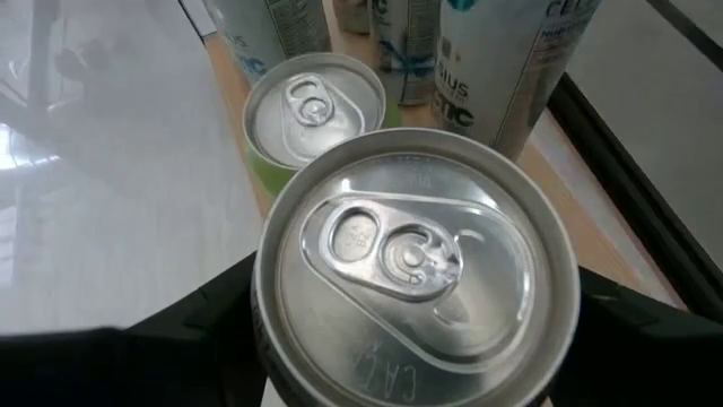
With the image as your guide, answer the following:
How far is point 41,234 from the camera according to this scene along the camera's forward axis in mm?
328

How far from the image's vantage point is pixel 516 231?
69 mm

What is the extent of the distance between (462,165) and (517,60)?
0.092 m

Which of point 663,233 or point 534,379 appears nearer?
point 534,379

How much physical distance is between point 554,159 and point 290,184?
0.294 metres

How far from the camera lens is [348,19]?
313 millimetres

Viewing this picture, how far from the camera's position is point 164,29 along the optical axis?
432 mm

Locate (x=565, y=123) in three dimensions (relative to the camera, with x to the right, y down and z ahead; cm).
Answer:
(17.5, -6.9, 31.6)

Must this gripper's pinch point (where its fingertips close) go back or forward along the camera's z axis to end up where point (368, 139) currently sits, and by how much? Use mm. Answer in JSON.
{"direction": "back", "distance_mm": 29}

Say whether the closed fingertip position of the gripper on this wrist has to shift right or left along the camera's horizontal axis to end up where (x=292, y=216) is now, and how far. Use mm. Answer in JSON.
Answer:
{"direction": "left", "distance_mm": 25}

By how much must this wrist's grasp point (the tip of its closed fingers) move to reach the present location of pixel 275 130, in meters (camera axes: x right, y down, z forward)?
(-0.044, -0.046, 0.032)

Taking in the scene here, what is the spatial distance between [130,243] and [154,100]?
0.524ft

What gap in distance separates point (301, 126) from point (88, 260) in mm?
283

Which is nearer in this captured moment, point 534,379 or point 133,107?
point 534,379

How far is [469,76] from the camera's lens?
158 millimetres

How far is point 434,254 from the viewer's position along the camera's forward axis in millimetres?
66

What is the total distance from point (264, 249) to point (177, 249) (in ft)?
0.904

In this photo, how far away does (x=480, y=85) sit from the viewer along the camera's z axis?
0.159 m

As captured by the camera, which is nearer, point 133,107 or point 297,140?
point 297,140

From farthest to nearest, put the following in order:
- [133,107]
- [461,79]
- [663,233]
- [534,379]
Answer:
[133,107]
[663,233]
[461,79]
[534,379]

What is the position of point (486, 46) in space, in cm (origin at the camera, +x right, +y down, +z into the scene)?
(4.8, -6.1, 14.3)

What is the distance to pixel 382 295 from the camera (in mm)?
64

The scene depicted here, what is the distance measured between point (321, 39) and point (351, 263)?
0.177 meters

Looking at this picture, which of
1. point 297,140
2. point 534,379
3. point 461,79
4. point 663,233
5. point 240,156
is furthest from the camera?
point 240,156

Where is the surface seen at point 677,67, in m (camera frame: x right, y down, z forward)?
(0.764, -0.330, 0.887)

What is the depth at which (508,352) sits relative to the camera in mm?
59

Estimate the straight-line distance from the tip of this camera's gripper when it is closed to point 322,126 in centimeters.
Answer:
6.2
